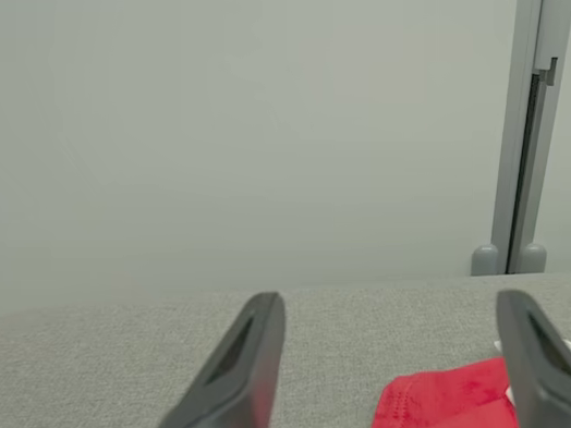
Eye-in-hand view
Operator: how far away is the spot at pixel 432,265 from the camera in this shot
(a) 22.0 cm (b) 41.3 cm (c) 77.7 cm (d) 146.3 cm
Robot: (c) 77.7 cm
Operator: What's the depth to the spot at pixel 254,266?
(a) 40.7 cm (b) 80.0 cm (c) 309.1 cm (d) 157.2 cm
Robot: (b) 80.0 cm
Operator: From this vantage point, how far off is the spot at pixel 147,93?
(a) 71.6 cm (b) 48.2 cm
Robot: (a) 71.6 cm
Operator: Is the spot at pixel 53,25 less than 200 cm away from where the picture was taken?
(a) No (b) Yes
Robot: (b) Yes
Operator: Tell me the distance between the spot at pixel 222,178 and the spot at pixel 432,265.
(a) 22.8 cm (b) 32.2 cm
Robot: (b) 32.2 cm
Operator: What's the z-distance of the spot at pixel 559,101 from the camera?
(a) 66.4 cm (b) 124.9 cm
Robot: (a) 66.4 cm
